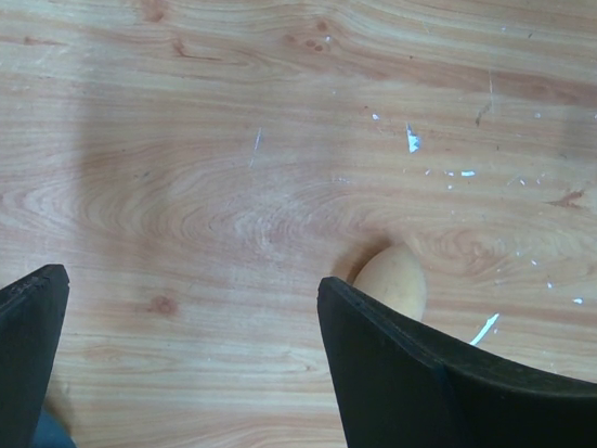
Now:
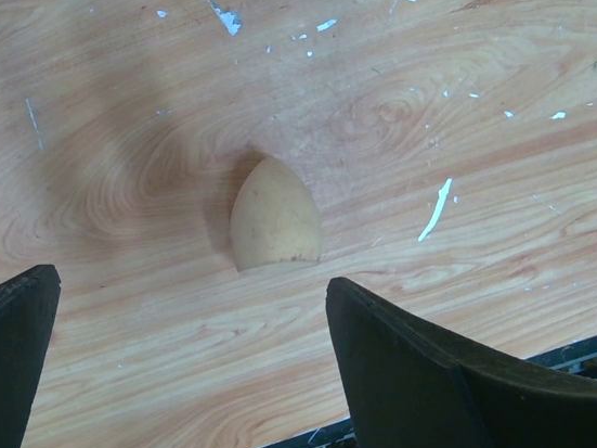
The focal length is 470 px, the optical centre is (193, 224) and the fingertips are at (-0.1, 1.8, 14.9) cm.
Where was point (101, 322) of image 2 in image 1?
[216, 316]
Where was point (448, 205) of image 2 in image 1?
[489, 333]
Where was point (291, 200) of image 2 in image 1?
[418, 278]
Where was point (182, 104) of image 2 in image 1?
[358, 181]
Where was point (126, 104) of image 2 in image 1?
[322, 163]
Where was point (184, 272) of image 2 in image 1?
[297, 303]
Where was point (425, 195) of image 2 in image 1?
[478, 319]
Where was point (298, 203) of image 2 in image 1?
[421, 283]
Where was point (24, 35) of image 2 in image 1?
[284, 85]
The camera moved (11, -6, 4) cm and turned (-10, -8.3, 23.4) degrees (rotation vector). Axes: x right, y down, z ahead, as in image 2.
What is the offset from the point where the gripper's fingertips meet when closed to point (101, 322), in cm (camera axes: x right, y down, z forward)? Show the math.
Match in image 1: (216, 316)
Lens distortion: small
Corrected for the turn = (216, 316) rotated by (10, 8.3, -23.4) degrees = (301, 205)
Disparity in x = 301 - 101 = 200 px
Pixels from centre = 301 - 193 = 108 px
Depth = (focal length · move right - pixels from centre · move ahead) / disparity = (470 · 11 - 108 · 4) / 200 = (5170 - 432) / 200 = 4738 / 200 = 23.7 cm
Right of the camera = (x - centre x) · depth / focal length = (101 - 193) · 23.7 / 470 = -4.6 cm
Down from the camera = (y - centre y) · depth / focal length = (322 - 224) · 23.7 / 470 = 4.9 cm
Offset = (right, down, depth) - fingertips = (-4.6, 4.9, 23.7) - (-0.1, 1.8, 14.9) = (-4.5, 3.1, 8.8) cm
Would the fingertips close on that exact spot? no
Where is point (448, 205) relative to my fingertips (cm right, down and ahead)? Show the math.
Match in image 1: (489, 333)
Lens distortion: small
Corrected for the turn = (489, 333) rotated by (10, 8.3, -23.4) degrees = (597, 105)
Disparity in x = 597 - 448 = 149 px
Pixels from centre = 597 - 193 = 404 px
Depth = (focal length · move right - pixels from centre · move ahead) / disparity = (470 · 11 - 404 · 4) / 149 = (5170 - 1616) / 149 = 3554 / 149 = 23.9 cm
Right of the camera = (x - centre x) · depth / focal length = (448 - 193) · 23.9 / 470 = 13.0 cm
Down from the camera = (y - centre y) · depth / focal length = (205 - 224) · 23.9 / 470 = -1.0 cm
Offset = (right, down, depth) - fingertips = (13.0, -1.0, 23.9) - (-0.1, 1.8, 14.9) = (13.1, -2.8, 9.0) cm
Would the fingertips close on that exact spot? no
